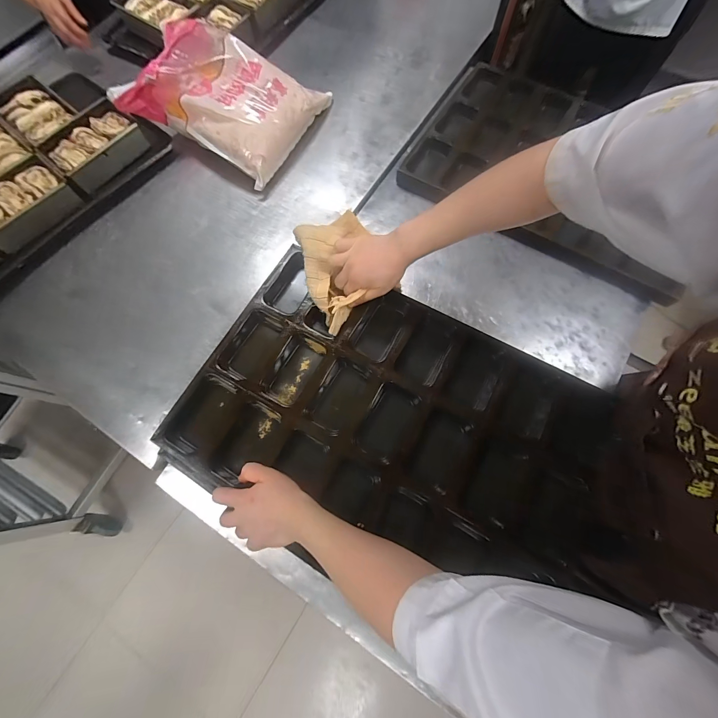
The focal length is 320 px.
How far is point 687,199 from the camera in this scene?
0.23 meters

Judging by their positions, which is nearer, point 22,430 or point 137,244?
point 137,244

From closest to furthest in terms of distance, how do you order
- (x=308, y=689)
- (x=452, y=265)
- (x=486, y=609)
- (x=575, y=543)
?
(x=486, y=609) < (x=575, y=543) < (x=452, y=265) < (x=308, y=689)

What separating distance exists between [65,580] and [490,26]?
2.27 meters

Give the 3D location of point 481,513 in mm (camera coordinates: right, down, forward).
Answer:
(168, 212, 444)

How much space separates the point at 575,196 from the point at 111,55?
1212 mm

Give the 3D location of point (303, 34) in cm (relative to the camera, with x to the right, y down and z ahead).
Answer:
(-14.9, -86.9, 86.2)

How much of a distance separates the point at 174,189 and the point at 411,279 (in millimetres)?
564

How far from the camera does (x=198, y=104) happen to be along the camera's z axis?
67.1cm

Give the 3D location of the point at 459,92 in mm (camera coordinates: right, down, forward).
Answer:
(243, -644, 777)

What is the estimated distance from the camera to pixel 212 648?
125.2 cm

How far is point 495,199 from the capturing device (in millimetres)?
375

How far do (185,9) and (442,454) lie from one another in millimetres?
1221

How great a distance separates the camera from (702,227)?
23.3 centimetres

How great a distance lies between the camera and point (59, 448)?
135.3 cm

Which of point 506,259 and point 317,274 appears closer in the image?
point 317,274

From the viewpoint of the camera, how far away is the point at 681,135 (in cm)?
23.4

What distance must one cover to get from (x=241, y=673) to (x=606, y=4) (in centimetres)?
246.6

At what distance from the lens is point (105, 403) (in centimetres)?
58.6

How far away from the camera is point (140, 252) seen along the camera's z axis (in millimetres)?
661

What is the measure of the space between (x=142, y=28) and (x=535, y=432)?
1275mm

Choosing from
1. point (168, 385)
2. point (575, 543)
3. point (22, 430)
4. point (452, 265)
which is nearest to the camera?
point (575, 543)

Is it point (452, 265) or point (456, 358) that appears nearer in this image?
point (456, 358)
